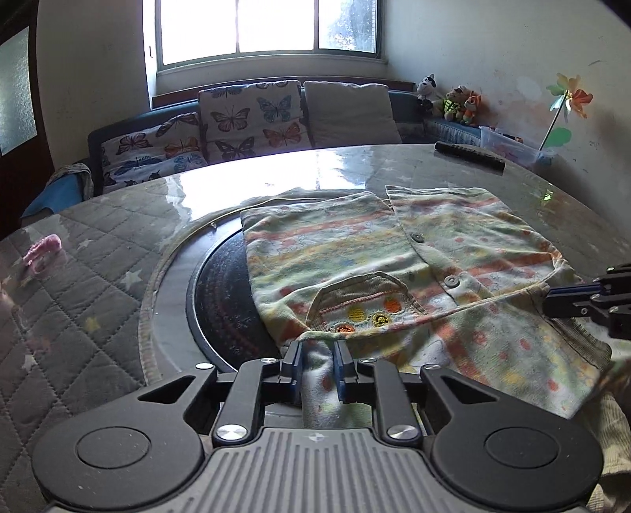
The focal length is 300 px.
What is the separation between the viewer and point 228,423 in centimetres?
6.4

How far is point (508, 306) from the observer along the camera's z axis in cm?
18.6

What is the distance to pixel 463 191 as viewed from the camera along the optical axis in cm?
37.1

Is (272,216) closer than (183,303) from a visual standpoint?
No

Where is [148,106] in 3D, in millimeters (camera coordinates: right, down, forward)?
(-1060, -1067, 1371)

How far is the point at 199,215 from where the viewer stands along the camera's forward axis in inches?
12.74

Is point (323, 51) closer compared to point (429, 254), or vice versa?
point (429, 254)

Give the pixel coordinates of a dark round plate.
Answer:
(221, 296)

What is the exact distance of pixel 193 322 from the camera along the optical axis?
20.3 cm

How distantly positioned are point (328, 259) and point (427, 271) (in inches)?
3.43

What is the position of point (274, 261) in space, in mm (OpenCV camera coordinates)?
(-39, -14, 256)

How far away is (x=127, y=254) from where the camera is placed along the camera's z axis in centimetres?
26.4

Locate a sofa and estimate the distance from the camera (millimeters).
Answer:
(303, 113), 1609 millimeters

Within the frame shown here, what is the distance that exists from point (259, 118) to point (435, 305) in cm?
162.4

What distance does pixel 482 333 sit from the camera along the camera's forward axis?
0.165 meters

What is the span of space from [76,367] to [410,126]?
2242mm

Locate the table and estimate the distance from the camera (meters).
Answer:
(79, 276), 0.236 meters

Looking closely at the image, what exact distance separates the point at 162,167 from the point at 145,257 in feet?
4.332

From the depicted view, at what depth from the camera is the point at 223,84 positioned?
1773mm

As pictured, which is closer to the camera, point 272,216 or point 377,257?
point 377,257
